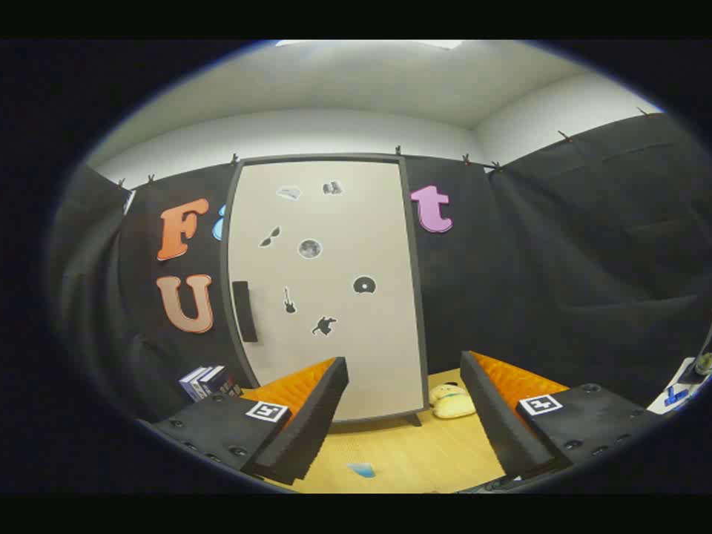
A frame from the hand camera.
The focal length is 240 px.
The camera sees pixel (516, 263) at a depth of 115 cm.
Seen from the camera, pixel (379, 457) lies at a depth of 41 cm.
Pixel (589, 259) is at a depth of 71 cm.
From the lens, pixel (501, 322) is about 108 cm away.
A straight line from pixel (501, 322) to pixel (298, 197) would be 117 cm long.
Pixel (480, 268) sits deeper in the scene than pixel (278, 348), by 71 cm.
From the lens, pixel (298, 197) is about 47 cm away.
